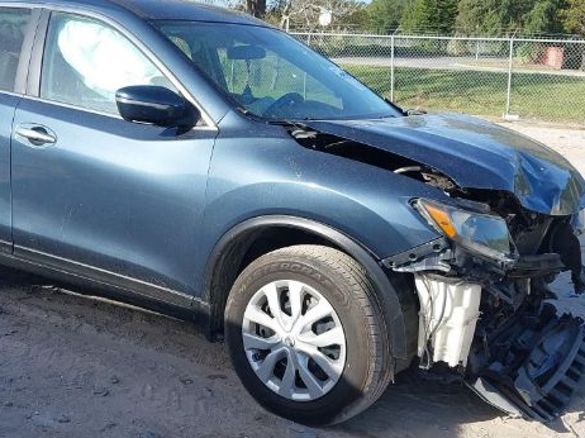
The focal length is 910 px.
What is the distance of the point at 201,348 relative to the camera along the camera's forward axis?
5.02 metres

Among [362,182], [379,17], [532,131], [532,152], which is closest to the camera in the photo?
[362,182]

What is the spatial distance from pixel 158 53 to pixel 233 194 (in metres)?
0.89

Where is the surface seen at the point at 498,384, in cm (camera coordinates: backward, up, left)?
(-413, -74, -92)

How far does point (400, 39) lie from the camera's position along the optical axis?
22.3 meters

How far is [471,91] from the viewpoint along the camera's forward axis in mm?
25324

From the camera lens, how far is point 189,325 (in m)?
5.34

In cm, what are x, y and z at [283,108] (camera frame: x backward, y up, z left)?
(-471, 57, 5)

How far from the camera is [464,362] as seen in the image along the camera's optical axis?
154 inches

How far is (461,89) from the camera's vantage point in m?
25.7

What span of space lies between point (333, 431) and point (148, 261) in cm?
122

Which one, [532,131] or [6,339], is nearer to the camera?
[6,339]

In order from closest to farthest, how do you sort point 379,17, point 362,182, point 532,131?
point 362,182 < point 532,131 < point 379,17

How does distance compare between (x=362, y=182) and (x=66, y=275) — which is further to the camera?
(x=66, y=275)

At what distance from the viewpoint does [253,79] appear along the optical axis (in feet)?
15.9

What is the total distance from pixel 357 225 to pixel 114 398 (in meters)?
1.47

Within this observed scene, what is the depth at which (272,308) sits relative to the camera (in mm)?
4095

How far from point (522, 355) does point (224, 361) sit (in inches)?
60.5

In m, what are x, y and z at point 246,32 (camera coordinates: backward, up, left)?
(-5.30, 1.08, 0.27)

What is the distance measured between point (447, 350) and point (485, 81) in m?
26.7

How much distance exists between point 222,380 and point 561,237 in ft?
6.30

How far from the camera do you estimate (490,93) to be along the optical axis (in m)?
25.6

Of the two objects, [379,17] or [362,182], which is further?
[379,17]
